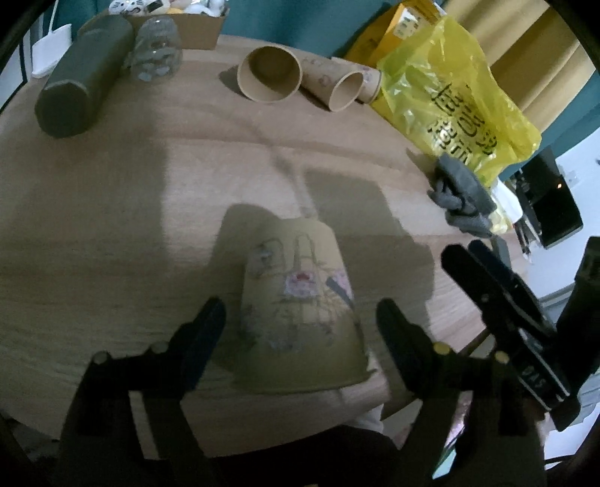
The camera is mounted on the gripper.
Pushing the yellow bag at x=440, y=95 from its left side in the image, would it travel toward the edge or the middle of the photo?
the edge
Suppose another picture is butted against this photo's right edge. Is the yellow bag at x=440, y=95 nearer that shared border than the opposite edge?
yes
